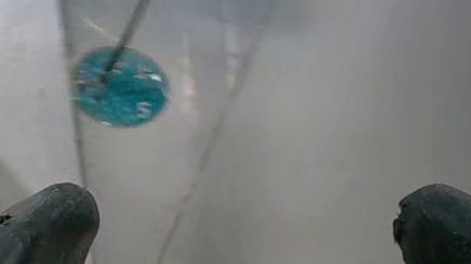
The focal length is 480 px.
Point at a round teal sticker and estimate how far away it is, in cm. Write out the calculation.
Pixel: (122, 85)
Endpoints: (76, 87), (169, 87)
Size in the image = 169 - 76 = 93 px
Physical size ≈ 7.2 cm
Depth = focal length × physical size / size in the image = 480 × 7.2 / 93 = 37.2 cm
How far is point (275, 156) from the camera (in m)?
0.40
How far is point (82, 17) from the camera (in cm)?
34.0
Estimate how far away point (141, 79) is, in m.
0.36
